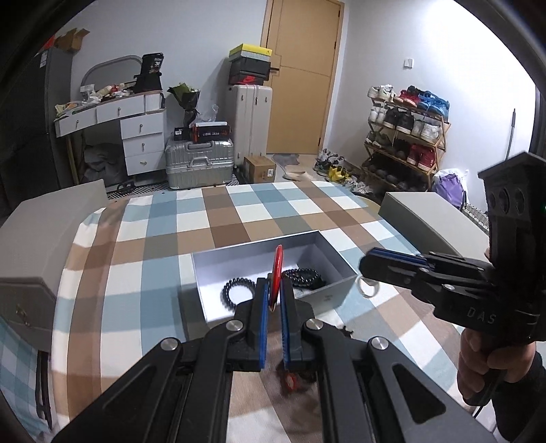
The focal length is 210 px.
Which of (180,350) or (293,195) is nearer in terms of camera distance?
(180,350)

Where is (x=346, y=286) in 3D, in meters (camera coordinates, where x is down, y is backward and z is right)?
(0.064, -0.239, 0.089)

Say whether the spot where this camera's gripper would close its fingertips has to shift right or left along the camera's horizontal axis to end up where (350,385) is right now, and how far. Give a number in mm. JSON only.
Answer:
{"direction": "right", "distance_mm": 23}

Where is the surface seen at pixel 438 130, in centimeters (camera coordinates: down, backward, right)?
(-67.5, -93.8, 108.5)

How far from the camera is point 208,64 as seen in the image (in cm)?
137.5

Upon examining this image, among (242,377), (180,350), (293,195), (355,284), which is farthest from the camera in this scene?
(293,195)

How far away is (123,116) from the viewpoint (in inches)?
40.13

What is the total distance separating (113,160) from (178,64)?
1014mm

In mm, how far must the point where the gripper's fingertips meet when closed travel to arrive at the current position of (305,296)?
89

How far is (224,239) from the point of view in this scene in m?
0.359

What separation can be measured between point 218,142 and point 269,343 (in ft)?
4.341

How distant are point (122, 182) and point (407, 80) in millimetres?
2517

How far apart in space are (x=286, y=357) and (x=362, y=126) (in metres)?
2.274

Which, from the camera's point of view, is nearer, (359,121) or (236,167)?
(236,167)

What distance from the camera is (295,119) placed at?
2.069 meters

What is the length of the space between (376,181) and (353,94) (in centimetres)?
108.9

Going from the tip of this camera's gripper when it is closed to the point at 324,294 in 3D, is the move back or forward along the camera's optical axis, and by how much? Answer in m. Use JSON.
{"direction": "forward", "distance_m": 0.093}

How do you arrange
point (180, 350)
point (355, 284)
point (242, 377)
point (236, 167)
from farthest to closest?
point (236, 167), point (355, 284), point (242, 377), point (180, 350)

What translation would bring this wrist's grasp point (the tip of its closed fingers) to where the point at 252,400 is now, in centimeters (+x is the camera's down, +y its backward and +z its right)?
(13.5, -3.2, -2.2)

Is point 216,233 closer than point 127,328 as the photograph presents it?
No

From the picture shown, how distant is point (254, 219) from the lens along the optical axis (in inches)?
16.51

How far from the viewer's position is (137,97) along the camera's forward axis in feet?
3.270

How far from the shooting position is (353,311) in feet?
0.872

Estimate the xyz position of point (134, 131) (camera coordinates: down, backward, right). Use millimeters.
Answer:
(-739, -1143, -1001)

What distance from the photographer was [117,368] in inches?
5.98

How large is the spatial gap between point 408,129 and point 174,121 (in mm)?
1893

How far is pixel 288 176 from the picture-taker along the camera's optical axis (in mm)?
1669
